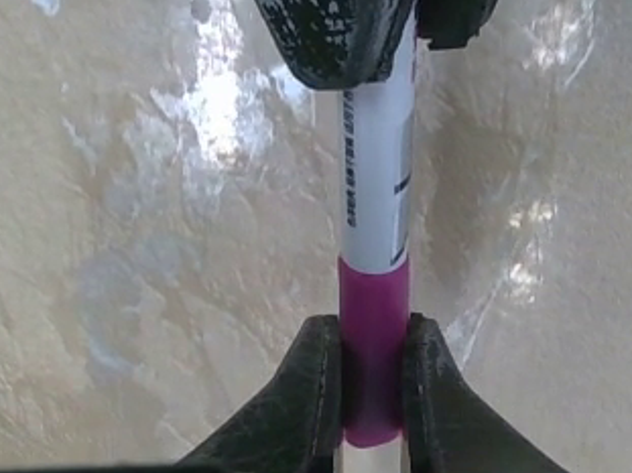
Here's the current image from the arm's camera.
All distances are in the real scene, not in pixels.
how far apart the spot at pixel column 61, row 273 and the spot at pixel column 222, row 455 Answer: Straight line: 0.120 meters.
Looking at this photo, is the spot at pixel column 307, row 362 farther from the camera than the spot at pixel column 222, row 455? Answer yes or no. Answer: yes
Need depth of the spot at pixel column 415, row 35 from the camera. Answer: About 0.095 meters from the camera.
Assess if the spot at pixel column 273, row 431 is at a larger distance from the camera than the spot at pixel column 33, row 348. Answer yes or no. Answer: no
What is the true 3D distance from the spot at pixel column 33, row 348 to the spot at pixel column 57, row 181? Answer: About 0.044 meters apart.
